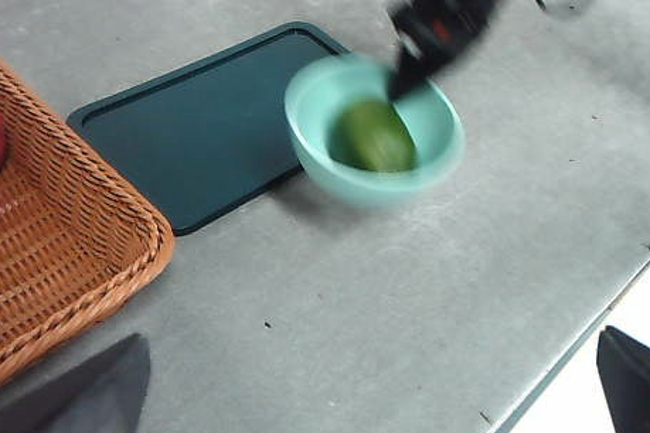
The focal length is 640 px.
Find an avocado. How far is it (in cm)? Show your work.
Location: (374, 136)
Opposite edges: (350, 104), (401, 170)
Size in the image = √((401 − 350)² + (170 − 104)²) = 83 px
Physical size ≈ 6.5 cm
Distance from the camera = focal length × physical size ÷ size in the image = 640 × 6.5 ÷ 83 = 50.1 cm
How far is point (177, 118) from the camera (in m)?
0.568
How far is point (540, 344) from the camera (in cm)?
46.6
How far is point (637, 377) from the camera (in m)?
0.104
